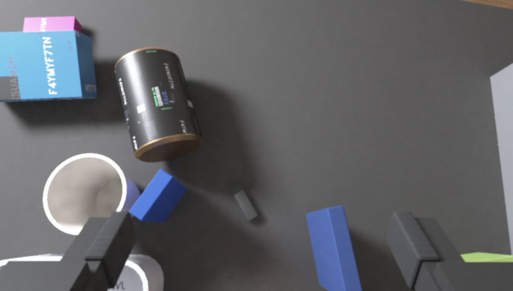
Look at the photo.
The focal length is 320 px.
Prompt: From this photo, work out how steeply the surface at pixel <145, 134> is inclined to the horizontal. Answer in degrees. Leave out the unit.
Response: 24

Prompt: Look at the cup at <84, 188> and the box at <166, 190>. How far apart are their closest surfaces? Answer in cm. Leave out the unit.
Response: 0.8

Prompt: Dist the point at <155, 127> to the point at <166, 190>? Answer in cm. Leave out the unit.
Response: 6.4

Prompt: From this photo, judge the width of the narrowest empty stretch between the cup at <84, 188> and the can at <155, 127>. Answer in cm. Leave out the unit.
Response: 2.0

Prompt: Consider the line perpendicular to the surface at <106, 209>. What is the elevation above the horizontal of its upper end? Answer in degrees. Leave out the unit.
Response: 90

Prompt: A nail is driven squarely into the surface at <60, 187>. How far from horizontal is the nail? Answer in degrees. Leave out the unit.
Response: 8

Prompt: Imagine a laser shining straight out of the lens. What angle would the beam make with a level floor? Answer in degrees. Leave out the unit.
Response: 75

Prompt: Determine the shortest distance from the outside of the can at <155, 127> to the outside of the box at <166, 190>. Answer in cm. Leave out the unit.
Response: 2.7

